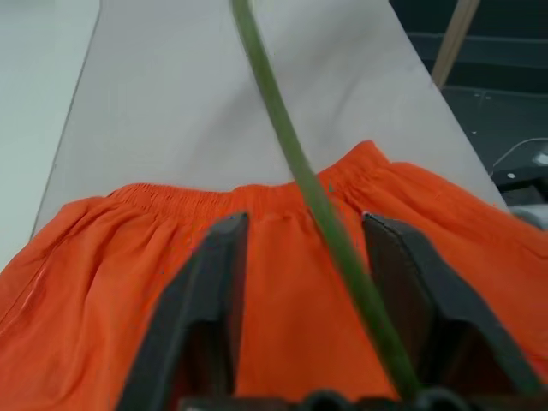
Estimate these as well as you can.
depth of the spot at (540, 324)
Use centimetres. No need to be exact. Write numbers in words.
Eighteen centimetres.
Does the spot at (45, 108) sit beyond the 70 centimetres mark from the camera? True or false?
False.
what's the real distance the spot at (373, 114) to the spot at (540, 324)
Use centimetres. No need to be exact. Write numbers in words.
Twenty centimetres.
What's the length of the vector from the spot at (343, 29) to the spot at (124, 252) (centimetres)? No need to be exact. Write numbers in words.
Thirty-three centimetres.
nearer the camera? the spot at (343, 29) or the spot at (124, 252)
The spot at (124, 252).
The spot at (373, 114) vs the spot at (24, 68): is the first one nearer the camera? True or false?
True.
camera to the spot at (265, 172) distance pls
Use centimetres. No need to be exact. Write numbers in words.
Twenty-eight centimetres.
